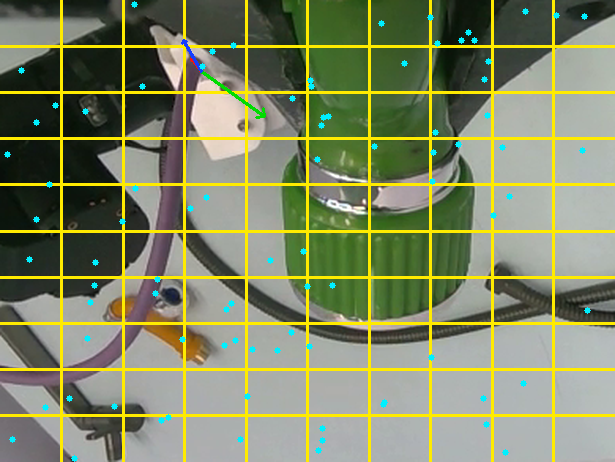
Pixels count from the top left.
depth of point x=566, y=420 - 57.1 cm.
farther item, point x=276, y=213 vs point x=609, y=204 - Point x=276, y=213.
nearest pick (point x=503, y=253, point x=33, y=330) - Point x=503, y=253.
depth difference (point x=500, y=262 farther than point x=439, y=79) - 39.2 cm.
